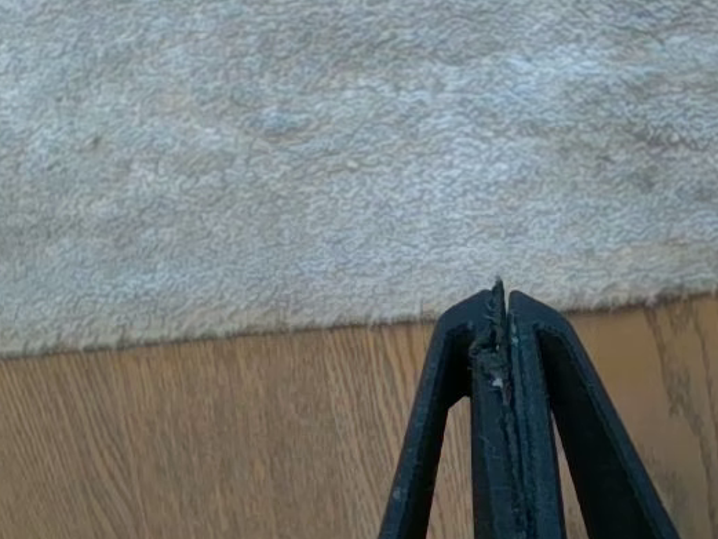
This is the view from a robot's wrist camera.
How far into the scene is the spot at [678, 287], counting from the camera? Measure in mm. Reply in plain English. In this image, the depth of the spot at [678, 287] is roughly 470mm.
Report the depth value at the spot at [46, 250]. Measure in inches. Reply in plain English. The z-distance from the camera to the spot at [46, 250] is 20.2in.
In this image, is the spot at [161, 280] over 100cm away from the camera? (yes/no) No
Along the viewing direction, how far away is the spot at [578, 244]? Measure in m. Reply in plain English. The camera sees the spot at [578, 244] at a depth of 0.469m.
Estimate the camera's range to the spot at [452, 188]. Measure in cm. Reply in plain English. The depth of the spot at [452, 188] is 47.7cm.
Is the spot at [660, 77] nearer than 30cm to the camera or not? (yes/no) No
